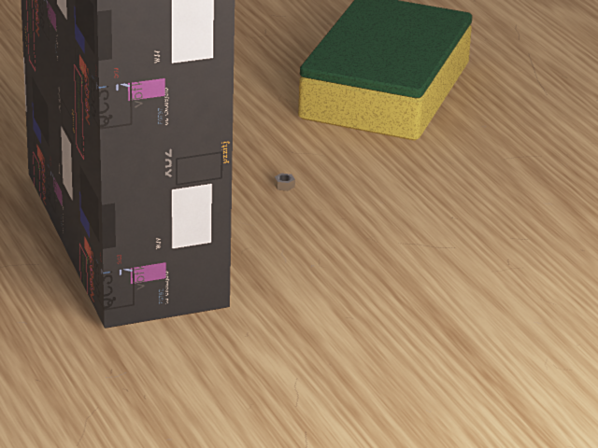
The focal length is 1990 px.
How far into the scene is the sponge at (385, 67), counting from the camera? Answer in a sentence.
In camera coordinates, the sponge at (385, 67) has a depth of 110 cm.
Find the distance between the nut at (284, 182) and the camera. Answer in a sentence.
Looking through the camera, the nut at (284, 182) is about 104 cm away.
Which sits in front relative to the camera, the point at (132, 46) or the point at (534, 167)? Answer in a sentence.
From the camera's viewpoint, the closer of the point at (132, 46) and the point at (534, 167) is the point at (132, 46).
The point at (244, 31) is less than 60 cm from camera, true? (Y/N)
N
